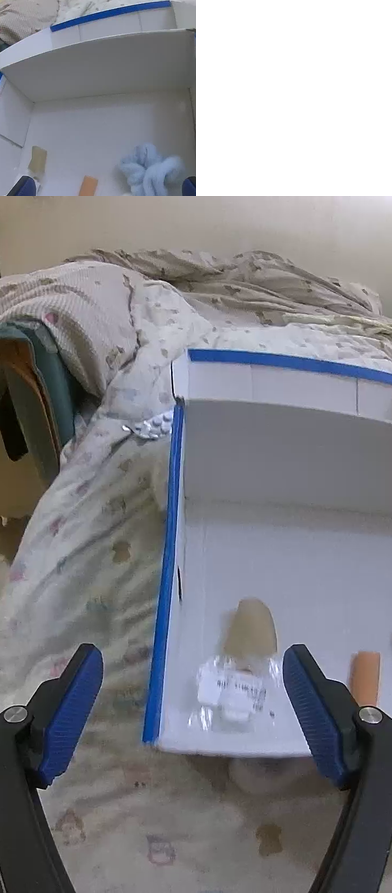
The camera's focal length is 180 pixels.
Query: Which lies at a shorter distance from the camera: the white box located at [100, 127] or the spot at [164, 141]?
Result: The spot at [164, 141]
Query: Tell me how far into the scene the blue soft toy located at [147, 176] sits, measured from the camera.
Result: 182mm
Query: Any idea how far the spot at [43, 96] is from the blue soft toy located at [147, 176]?
Result: 267mm
Query: Note to self: check how much farther the spot at [145, 131] is from the camera than the spot at [174, 53].
Result: 37mm
